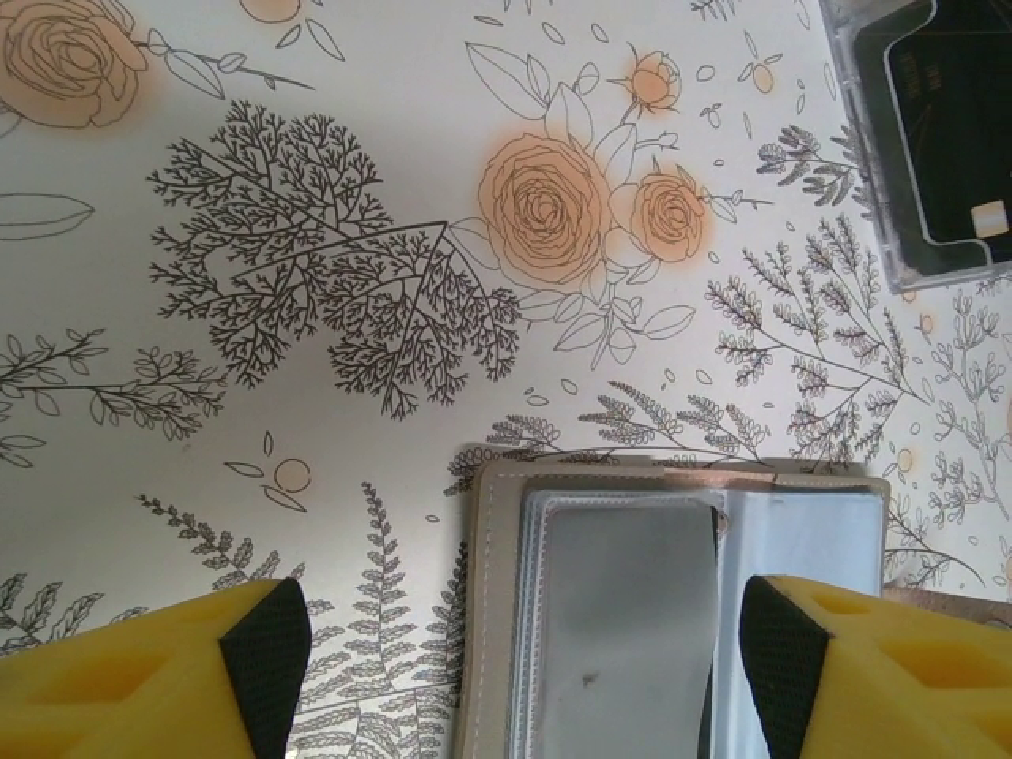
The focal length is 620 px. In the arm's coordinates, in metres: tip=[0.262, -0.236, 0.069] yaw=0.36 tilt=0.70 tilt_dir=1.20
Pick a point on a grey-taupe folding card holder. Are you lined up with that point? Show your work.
Grey-taupe folding card holder: pixel (609, 573)
Going straight down, the gripper lands at: (406, 542)
Offset right in the picture ≈ 0.048 m
Offset up in the picture ≈ -0.011 m
Picture right, in the arm's axes = (cos(yaw), sin(yaw)) = (cos(0.36), sin(0.36)) = (0.936, 0.352)
Picture up, in the arm's axes = (-sin(yaw), cos(yaw)) = (-0.352, 0.936)
Move = offset right · picture right + offset up · picture up = 0.048 · (0.936, 0.352) + (-0.011) · (-0.352, 0.936) = (0.049, 0.007) m
Goal = tip + move = (0.262, -0.236) + (0.049, 0.007) = (0.311, -0.229) m
Length of the move = √(0.049² + 0.007²) = 0.049 m
Lined up (within 0.02 m)? 0.049 ≥ 0.02, so no
